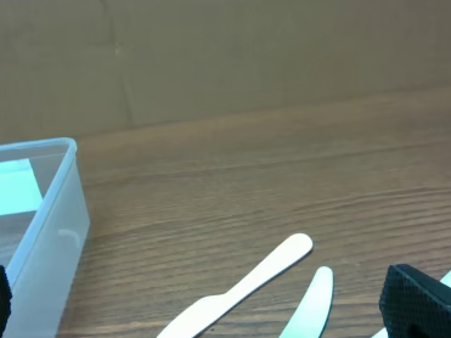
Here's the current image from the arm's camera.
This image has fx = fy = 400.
Measuring how far the thin white utensil @ (210,308) is from the white plastic knife @ (299,337), with the tape's end hooked on the white plastic knife @ (299,337), which way does the tape run across the photo: left or right?
Left
If a robot misplaced the thin white utensil @ (210,308) onto the white plastic knife @ (299,337)'s location, which direction in the image fixes it, left or right?
Left
